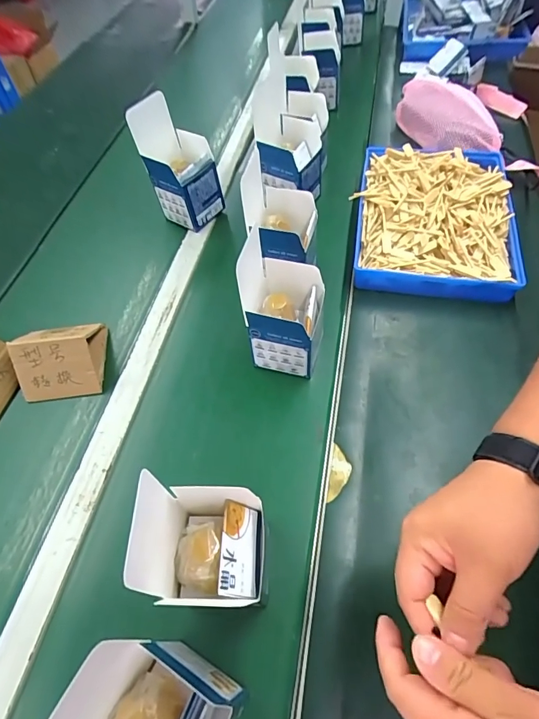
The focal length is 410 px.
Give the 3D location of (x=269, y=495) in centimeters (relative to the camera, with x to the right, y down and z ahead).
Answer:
(0.0, 15.3, 46.6)

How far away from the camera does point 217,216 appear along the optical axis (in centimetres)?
74.4

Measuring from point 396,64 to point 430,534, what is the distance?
3.715ft

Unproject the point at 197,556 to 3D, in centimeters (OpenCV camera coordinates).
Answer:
(-6.1, 16.9, 35.4)

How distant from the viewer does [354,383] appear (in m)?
0.539

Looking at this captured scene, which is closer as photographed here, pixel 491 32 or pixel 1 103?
pixel 491 32

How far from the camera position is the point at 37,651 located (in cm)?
40.2

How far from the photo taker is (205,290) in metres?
0.646

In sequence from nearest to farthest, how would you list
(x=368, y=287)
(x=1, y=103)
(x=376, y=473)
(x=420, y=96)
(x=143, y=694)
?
(x=143, y=694)
(x=376, y=473)
(x=368, y=287)
(x=420, y=96)
(x=1, y=103)

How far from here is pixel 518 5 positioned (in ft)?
3.199

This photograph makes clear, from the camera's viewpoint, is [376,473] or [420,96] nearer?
[376,473]

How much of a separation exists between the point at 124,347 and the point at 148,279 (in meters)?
0.124

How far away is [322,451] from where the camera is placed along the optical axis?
495mm

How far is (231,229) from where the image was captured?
2.494 feet

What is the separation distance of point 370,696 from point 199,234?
66.4 cm

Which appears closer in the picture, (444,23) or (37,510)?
(37,510)

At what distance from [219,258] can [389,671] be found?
59.7 centimetres

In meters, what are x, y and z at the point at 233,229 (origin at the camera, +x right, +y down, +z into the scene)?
(-0.066, -0.239, 0.763)

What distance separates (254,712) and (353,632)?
0.374 ft

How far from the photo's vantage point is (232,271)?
2.272ft

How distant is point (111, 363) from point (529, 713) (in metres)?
0.564

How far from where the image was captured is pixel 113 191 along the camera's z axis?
907 mm

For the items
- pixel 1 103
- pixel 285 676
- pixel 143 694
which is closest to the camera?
pixel 143 694
